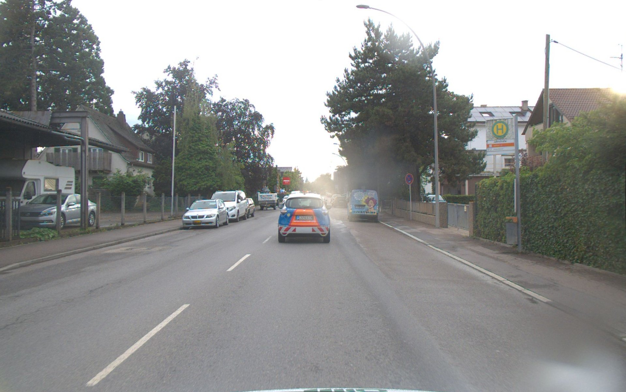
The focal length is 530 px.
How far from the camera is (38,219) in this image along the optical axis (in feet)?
67.4

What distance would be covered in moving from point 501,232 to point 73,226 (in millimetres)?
18112

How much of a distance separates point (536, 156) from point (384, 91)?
742 inches

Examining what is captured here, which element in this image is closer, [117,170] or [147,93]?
[117,170]

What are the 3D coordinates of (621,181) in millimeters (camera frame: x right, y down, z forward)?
(5508, -205, 9555)

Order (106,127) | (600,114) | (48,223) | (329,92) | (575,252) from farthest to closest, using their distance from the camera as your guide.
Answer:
(106,127) → (329,92) → (48,223) → (575,252) → (600,114)

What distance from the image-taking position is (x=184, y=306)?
7.26m

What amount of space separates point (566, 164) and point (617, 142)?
2.09m

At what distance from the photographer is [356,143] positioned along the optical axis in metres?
34.5

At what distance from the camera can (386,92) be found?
110 feet

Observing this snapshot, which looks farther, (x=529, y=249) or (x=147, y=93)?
(x=147, y=93)

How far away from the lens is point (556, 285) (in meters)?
9.00

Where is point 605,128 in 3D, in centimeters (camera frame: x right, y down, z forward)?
(542, -114, 990)

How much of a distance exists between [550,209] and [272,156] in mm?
57580

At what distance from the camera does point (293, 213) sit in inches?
635

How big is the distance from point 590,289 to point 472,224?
10721mm

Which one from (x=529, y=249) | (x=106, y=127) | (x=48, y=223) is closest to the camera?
(x=529, y=249)

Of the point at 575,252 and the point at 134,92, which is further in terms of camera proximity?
the point at 134,92

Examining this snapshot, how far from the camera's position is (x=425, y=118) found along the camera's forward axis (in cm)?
3452

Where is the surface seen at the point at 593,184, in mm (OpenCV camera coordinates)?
(5441, -165, 10395)

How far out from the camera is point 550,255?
1256cm

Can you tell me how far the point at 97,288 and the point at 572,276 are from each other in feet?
28.0

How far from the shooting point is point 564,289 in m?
8.55
